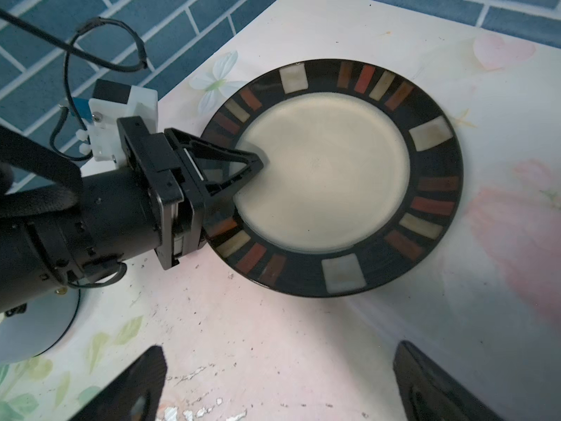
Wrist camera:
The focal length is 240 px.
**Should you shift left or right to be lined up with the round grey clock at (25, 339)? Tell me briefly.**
Easy: left.

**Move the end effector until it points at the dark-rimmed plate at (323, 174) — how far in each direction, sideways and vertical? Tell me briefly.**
0.047 metres right and 0.024 metres up, roughly.

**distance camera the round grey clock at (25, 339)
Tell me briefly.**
About 0.204 metres from the camera.

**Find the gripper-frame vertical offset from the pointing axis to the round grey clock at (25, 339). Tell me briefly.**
Go 0.089 metres down.

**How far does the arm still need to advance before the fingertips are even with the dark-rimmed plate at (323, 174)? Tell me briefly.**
About 0.152 metres along the axis.

